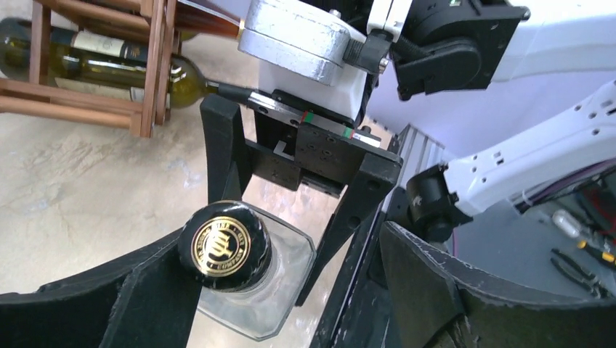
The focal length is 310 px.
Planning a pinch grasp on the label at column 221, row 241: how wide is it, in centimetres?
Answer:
1.8
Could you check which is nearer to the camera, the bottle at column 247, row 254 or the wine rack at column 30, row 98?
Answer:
bottle
